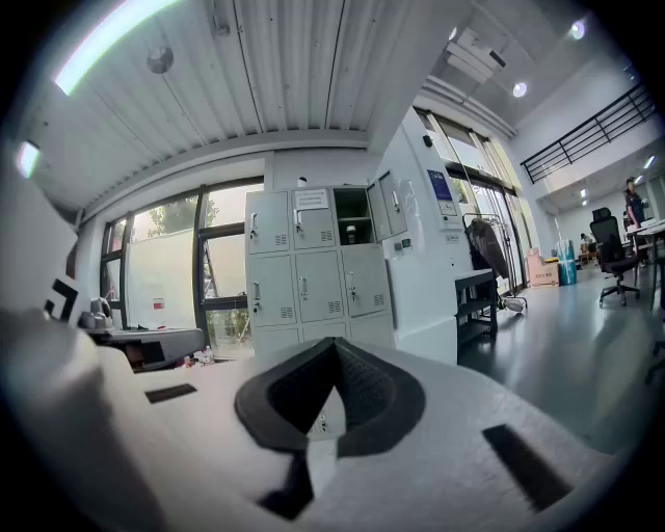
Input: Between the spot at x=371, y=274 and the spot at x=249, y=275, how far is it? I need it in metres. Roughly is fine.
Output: Close to 0.8 meters.
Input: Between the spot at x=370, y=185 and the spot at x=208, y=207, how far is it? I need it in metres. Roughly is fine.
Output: Close to 2.0 meters.
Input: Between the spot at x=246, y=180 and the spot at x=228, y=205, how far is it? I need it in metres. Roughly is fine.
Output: Close to 0.4 meters.
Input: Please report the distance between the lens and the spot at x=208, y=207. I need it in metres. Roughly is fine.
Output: 1.6 meters or so.
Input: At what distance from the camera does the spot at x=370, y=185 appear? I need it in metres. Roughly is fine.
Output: Somewhere near 1.0 meters.
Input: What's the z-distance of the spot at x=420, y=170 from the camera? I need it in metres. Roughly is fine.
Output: Close to 1.8 meters.
